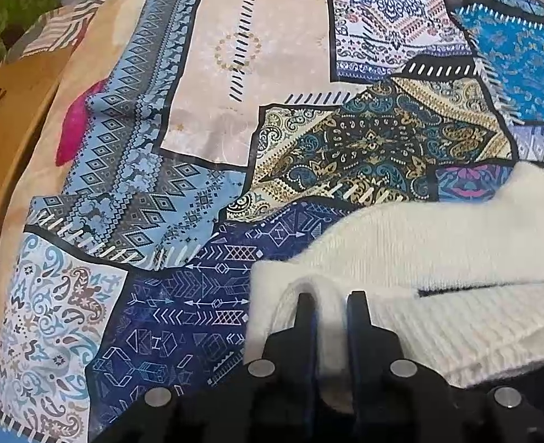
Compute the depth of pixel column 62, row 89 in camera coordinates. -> Close to 36.0 centimetres.
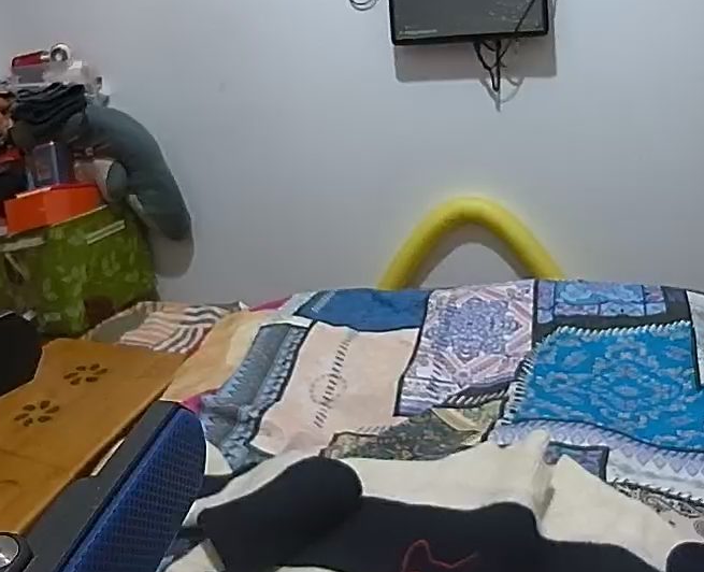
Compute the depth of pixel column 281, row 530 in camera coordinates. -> Close to 49.6 centimetres.
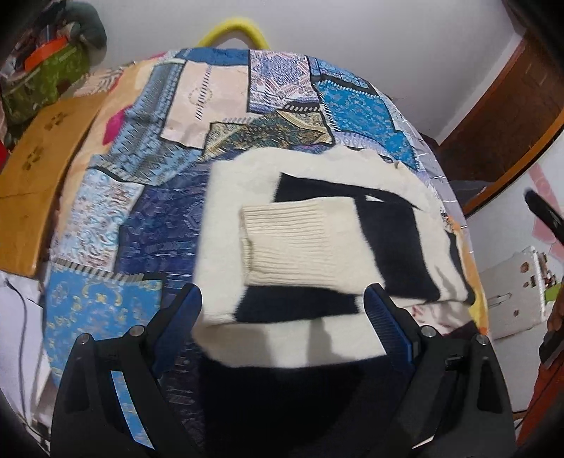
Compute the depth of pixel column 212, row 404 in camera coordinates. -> Close to 12.1 centimetres.
